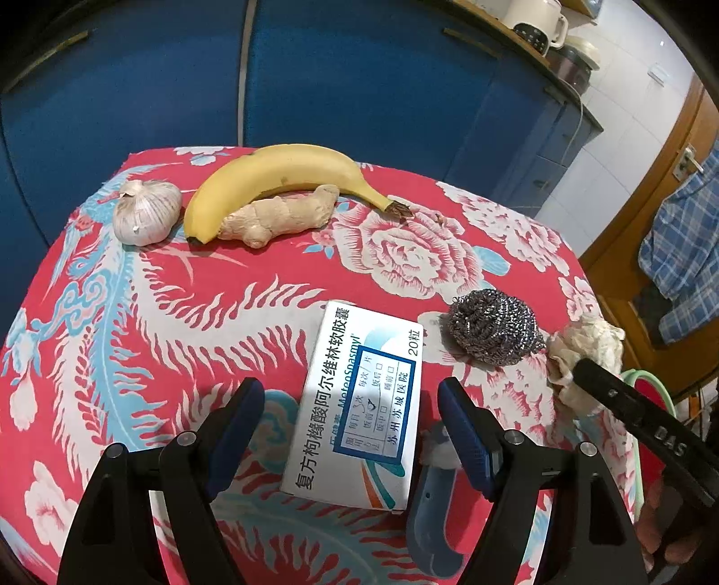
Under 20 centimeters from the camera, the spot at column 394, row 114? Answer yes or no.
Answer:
no
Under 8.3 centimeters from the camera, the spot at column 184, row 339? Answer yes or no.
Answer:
no
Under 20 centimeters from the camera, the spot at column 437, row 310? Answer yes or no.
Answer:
yes
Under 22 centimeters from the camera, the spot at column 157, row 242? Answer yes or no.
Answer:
yes
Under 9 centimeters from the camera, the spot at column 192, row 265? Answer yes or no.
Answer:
no
